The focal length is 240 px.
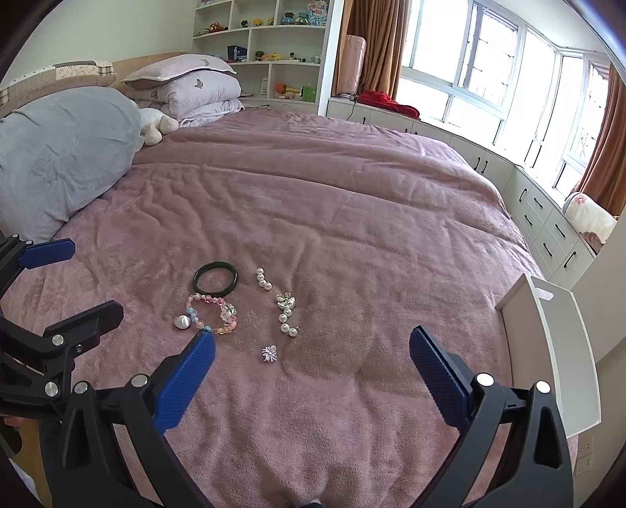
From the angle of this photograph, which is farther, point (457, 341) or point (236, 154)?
point (236, 154)

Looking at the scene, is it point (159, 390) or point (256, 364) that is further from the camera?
point (256, 364)

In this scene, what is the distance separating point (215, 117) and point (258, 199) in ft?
3.37

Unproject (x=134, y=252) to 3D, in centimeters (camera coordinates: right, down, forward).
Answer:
(-34.9, -1.6, 37.5)

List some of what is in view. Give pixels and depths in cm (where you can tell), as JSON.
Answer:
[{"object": "dark green bangle", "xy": [215, 276]}, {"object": "small silver charm", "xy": [269, 354], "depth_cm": 28.5}, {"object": "colourful bead bracelet", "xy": [213, 315]}, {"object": "white box", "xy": [556, 352]}]

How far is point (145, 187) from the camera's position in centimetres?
57.0

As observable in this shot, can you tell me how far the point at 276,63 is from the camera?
48.05 inches

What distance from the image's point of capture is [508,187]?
5.159 ft

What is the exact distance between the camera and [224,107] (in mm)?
1185

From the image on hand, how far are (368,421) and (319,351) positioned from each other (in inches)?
4.28

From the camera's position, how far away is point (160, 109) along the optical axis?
2.845ft

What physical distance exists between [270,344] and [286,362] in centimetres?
3.2

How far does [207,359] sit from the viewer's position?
10.0 cm

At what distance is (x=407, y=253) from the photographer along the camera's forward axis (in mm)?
446

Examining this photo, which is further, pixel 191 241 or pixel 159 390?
pixel 191 241

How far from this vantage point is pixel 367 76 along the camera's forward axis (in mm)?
1647

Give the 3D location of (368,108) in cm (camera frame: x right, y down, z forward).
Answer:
(43.8, -120.4, 159.3)

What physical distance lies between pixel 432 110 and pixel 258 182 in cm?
234.1
